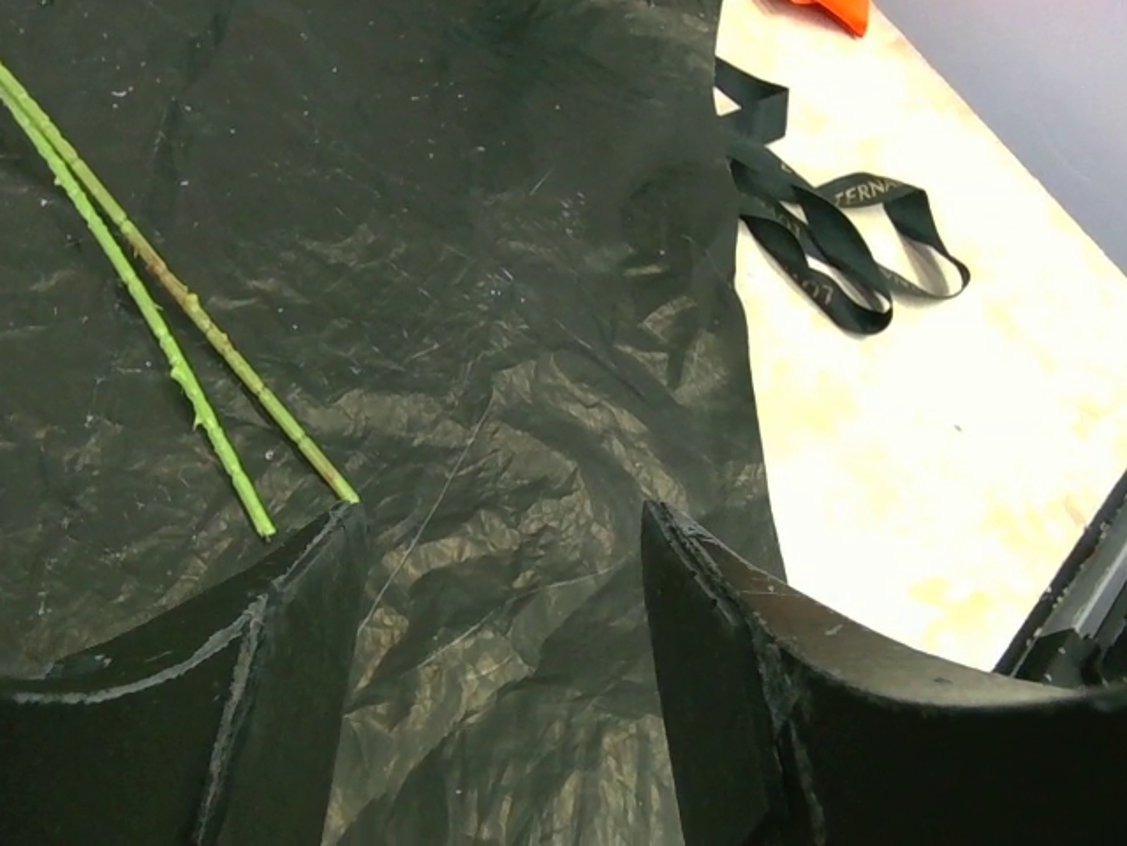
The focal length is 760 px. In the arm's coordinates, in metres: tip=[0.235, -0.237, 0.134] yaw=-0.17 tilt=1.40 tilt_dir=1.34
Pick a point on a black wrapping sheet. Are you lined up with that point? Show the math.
Black wrapping sheet: at (419, 175)
Where the gripper would land, going straight down: (383, 657)
Gap right in the image ≈ -0.003 m
Gap up in the image ≈ 0.208 m
Image right, in the arm's axes = (cos(yaw), sin(yaw)) = (cos(-0.17), sin(-0.17)) = (0.986, -0.169)
Image up, in the arm's axes = (-sin(yaw), cos(yaw)) = (0.169, 0.986)
Move = gap right · image right + gap up · image up = -0.003 · (0.986, -0.169) + 0.208 · (0.169, 0.986) = (0.032, 0.206) m
Goal = tip + move = (0.235, -0.237) + (0.032, 0.206) = (0.267, -0.031) m
Length of the move = √(0.032² + 0.206²) = 0.208 m
Lined up (within 0.02 m)? 0.208 ≥ 0.02, so no
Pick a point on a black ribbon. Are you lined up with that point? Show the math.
Black ribbon: at (803, 237)
Where the gripper would land, going straight down: (383, 657)
Gap right in the image ≈ 0.213 m
Gap up in the image ≈ 0.243 m
Image right, in the arm's axes = (cos(yaw), sin(yaw)) = (cos(-0.17), sin(-0.17)) = (0.986, -0.169)
Image up, in the arm's axes = (-sin(yaw), cos(yaw)) = (0.169, 0.986)
Move = gap right · image right + gap up · image up = 0.213 · (0.986, -0.169) + 0.243 · (0.169, 0.986) = (0.251, 0.204) m
Goal = tip + move = (0.235, -0.237) + (0.251, 0.204) = (0.486, -0.033) m
Length of the move = √(0.251² + 0.204²) = 0.323 m
Lined up (within 0.02 m)? 0.323 ≥ 0.02, so no
